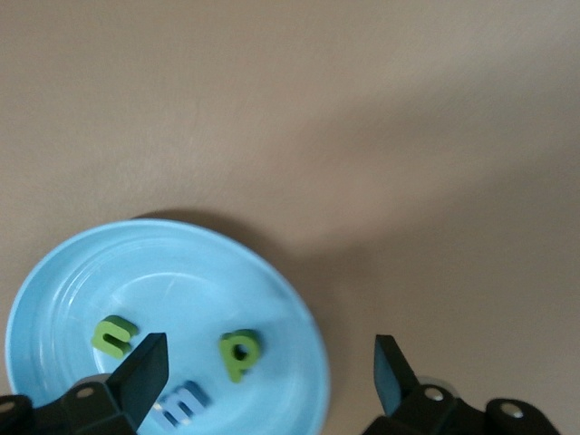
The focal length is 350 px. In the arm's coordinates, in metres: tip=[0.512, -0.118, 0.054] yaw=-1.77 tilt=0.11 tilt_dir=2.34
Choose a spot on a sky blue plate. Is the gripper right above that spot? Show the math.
Sky blue plate: pixel (179, 280)
Spot straight below the gripper: (281, 308)
Offset right in the picture ~ -0.064 m
Offset up in the picture ~ 0.016 m
Picture right, in the arm's axes = (cos(yaw), sin(yaw)) = (cos(-1.77), sin(-1.77)) = (-0.198, -0.980)
Picture up, in the arm's axes = (-sin(yaw), cos(yaw)) = (0.980, -0.198)
Move = offset right * picture right + offset up * picture up = -0.064 * (-0.198, -0.980) + 0.016 * (0.980, -0.198) = (0.028, 0.060) m
Goal = tip + move = (0.512, -0.118) + (0.028, 0.060) = (0.540, -0.058) m
Distance to move = sqrt(0.028**2 + 0.060**2) = 0.066 m
Lined up (within 0.02 m)? 0.066 >= 0.02, so no
